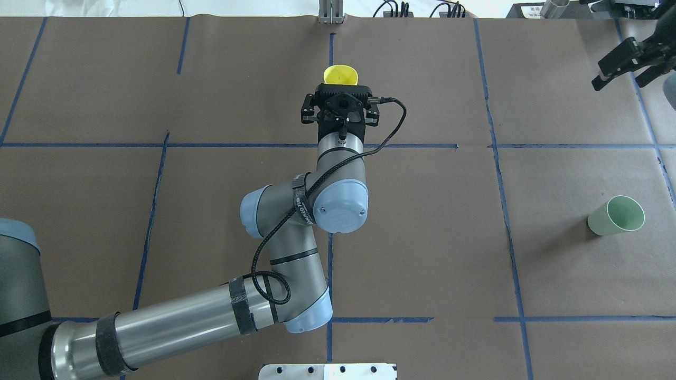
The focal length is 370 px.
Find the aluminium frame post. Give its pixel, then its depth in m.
(330, 11), 0.991 m
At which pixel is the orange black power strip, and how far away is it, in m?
(388, 9), 1.149 m
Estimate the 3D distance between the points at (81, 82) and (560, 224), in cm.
122.2
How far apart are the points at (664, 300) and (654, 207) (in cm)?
21.1
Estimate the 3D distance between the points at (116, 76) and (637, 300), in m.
1.335
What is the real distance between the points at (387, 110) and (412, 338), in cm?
53.4
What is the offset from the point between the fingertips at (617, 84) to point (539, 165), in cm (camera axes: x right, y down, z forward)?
-1.3, 13.0, 23.0
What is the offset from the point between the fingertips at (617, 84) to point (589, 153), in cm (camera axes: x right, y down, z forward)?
11.6, 10.0, 24.3
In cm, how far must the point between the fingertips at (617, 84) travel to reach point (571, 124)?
28.9
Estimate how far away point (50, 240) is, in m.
0.811
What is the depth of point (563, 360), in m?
0.735
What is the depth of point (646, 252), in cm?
81.6
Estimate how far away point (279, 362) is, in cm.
72.4
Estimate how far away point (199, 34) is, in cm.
101.0
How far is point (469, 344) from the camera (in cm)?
74.0
